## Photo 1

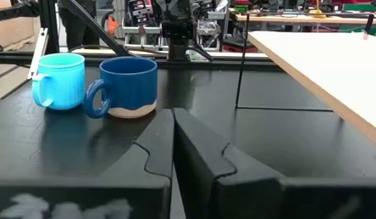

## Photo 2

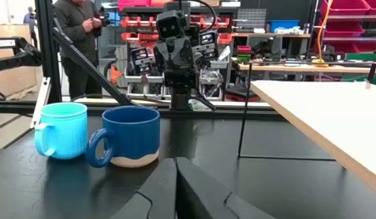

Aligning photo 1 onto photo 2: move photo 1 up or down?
down
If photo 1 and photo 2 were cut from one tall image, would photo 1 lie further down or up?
down
